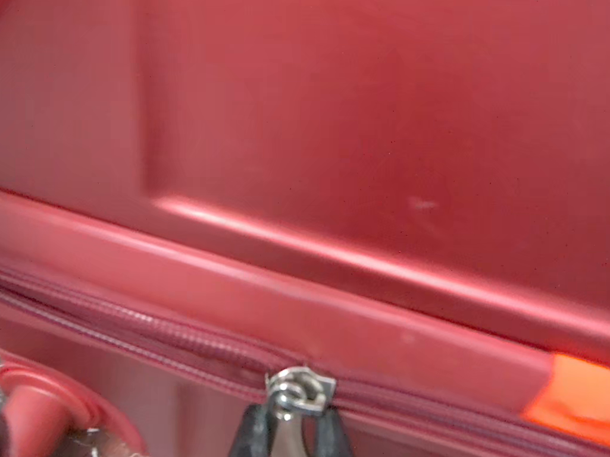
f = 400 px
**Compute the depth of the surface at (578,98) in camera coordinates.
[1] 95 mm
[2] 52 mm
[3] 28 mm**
2

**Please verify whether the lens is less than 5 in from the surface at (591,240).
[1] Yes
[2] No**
1

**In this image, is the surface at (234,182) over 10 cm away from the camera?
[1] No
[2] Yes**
1

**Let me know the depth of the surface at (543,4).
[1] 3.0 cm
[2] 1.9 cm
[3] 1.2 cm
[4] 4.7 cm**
4

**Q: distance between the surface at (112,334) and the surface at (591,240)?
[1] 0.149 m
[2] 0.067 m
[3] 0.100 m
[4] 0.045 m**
3

